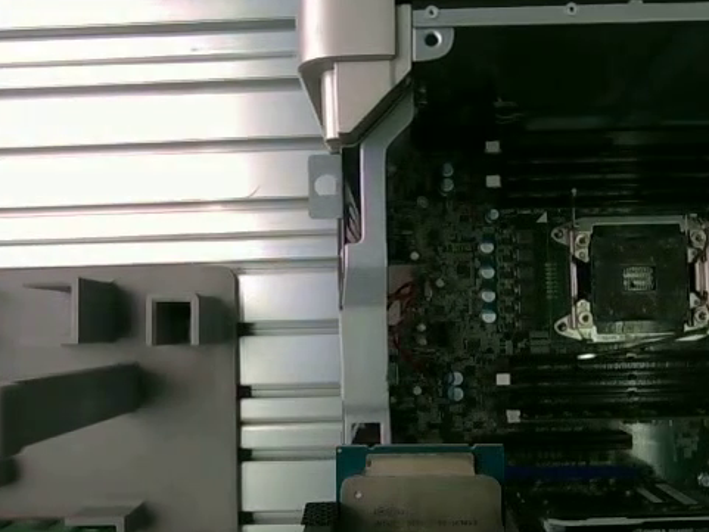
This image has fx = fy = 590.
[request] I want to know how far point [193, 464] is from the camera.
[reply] About 366 millimetres.
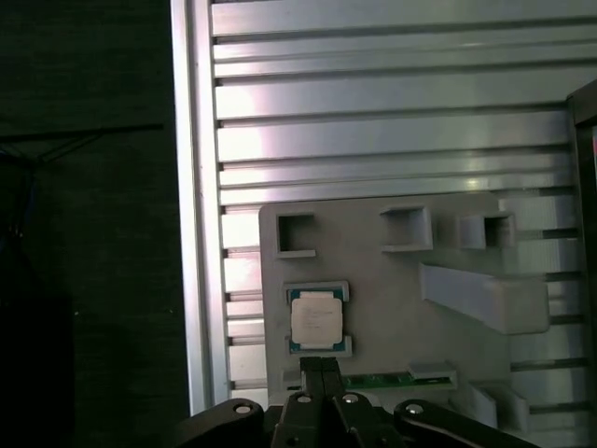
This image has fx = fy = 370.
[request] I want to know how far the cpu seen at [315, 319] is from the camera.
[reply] About 314 millimetres.
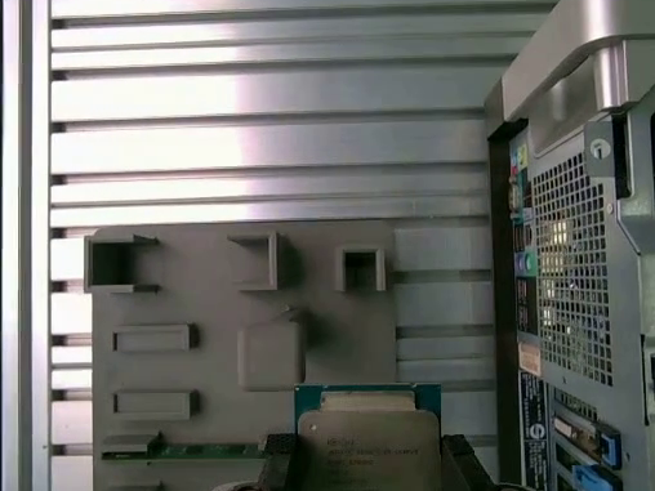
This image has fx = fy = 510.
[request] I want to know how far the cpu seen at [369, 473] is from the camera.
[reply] About 149 millimetres.
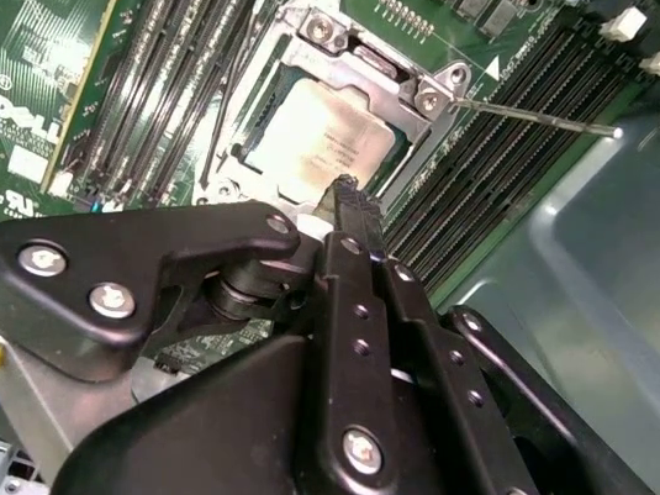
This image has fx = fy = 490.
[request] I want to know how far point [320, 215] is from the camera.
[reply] About 156 millimetres.
